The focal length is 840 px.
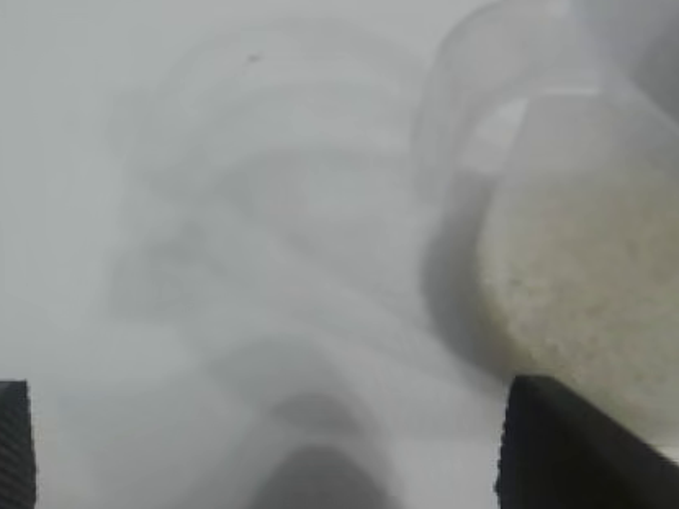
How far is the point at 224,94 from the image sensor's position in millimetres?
225

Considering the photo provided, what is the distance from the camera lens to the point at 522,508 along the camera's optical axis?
4.55 inches

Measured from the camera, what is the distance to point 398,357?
7.46 inches

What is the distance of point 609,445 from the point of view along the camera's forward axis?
10.0 cm

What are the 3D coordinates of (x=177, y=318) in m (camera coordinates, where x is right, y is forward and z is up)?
(-0.036, 0.187, -0.014)

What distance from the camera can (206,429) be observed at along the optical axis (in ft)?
0.572

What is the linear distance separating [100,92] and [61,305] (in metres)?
0.065

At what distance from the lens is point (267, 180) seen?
0.695 ft

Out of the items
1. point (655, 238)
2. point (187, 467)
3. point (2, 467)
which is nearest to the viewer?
point (2, 467)

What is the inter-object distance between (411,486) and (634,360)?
0.168 feet

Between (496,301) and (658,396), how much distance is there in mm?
35

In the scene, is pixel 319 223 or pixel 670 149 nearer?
pixel 670 149

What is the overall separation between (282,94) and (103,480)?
0.373 ft

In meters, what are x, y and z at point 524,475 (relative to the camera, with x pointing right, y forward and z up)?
(0.024, 0.115, -0.029)

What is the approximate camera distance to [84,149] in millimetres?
208

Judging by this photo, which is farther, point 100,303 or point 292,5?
point 292,5

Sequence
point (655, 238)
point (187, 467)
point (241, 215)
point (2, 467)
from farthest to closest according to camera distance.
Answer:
1. point (241, 215)
2. point (187, 467)
3. point (655, 238)
4. point (2, 467)

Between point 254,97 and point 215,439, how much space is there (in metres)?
0.097

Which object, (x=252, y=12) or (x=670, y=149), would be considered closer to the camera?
(x=670, y=149)

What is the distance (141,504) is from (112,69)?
0.389ft

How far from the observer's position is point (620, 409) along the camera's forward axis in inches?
6.64

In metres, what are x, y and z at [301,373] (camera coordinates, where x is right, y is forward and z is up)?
(-0.008, 0.184, -0.026)

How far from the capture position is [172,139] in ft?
0.702
